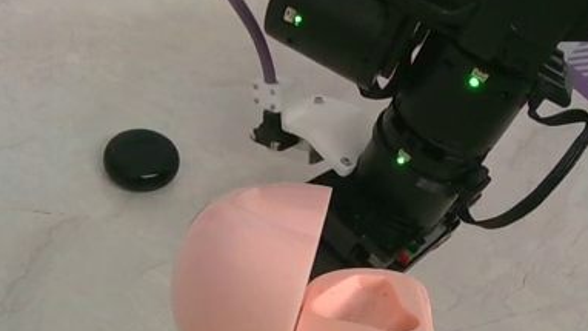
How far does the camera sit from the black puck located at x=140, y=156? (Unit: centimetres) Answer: about 40.3 centimetres
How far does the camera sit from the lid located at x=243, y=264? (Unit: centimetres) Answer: about 6.9 centimetres
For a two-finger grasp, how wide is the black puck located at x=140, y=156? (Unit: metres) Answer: about 0.048 metres
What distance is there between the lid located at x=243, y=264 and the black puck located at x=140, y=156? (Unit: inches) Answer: about 14.1 inches
